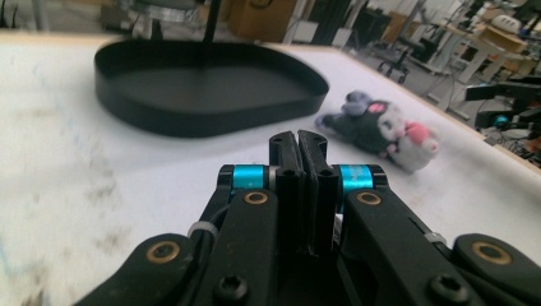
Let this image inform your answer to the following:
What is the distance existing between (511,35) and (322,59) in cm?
264.9

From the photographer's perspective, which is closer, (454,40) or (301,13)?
(301,13)

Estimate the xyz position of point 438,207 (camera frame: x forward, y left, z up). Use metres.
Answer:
(0.297, -0.181, -0.058)

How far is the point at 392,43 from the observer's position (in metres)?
3.647

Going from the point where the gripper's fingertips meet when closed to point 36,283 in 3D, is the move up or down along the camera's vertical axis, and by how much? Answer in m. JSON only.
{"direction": "down", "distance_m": 0.056}

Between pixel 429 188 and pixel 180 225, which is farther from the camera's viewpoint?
pixel 429 188

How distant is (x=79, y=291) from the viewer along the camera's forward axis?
0.448ft

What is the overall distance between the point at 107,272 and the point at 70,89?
187 mm

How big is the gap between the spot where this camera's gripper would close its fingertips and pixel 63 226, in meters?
0.140

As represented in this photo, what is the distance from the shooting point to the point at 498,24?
236.1 cm

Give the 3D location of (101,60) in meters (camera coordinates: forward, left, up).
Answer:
(0.266, 0.164, 0.090)

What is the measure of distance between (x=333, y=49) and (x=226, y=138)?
550mm

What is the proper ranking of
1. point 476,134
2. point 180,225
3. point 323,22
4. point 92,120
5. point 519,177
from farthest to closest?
point 323,22
point 476,134
point 519,177
point 92,120
point 180,225

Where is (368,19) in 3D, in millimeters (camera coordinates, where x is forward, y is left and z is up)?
(3453, -1221, 1674)

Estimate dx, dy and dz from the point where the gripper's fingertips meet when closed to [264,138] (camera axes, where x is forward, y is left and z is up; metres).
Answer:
(0.179, 0.016, 0.023)

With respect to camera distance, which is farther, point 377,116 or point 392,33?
point 392,33

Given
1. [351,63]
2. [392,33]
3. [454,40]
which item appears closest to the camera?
[351,63]

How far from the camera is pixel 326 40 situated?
1.408 meters

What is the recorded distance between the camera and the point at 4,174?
17.1cm

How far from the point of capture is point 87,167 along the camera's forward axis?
19.3 centimetres

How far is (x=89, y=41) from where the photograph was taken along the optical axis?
1.094 feet

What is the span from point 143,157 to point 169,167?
0.85 inches

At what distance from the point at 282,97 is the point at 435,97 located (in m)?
3.112

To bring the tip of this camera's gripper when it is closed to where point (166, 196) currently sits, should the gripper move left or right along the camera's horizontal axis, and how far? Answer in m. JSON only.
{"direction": "left", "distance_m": 0.083}

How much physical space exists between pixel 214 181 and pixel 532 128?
40.9 cm

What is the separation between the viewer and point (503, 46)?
7.447ft

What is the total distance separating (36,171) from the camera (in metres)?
0.178
